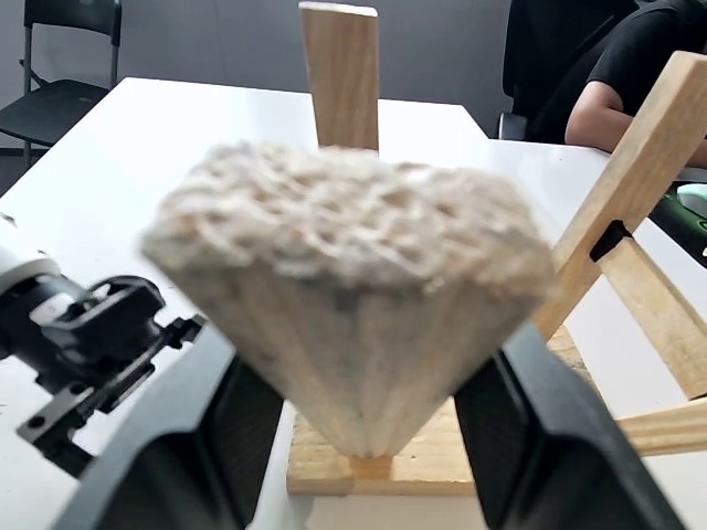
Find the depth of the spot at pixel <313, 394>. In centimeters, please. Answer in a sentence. The depth of the spot at pixel <313, 394> is 7.0 centimeters.
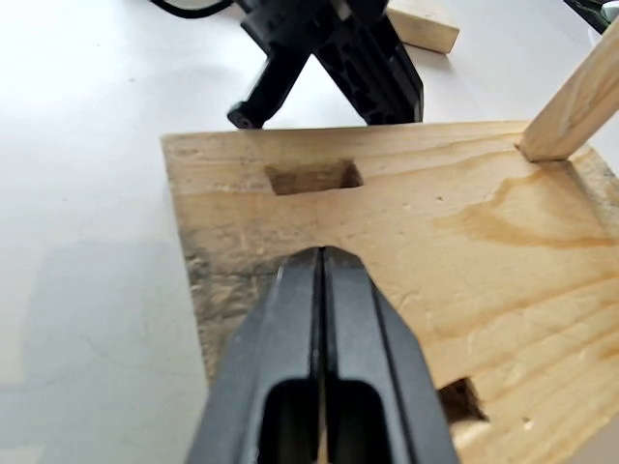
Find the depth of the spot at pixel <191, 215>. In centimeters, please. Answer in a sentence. The depth of the spot at pixel <191, 215> is 9.6 centimeters.
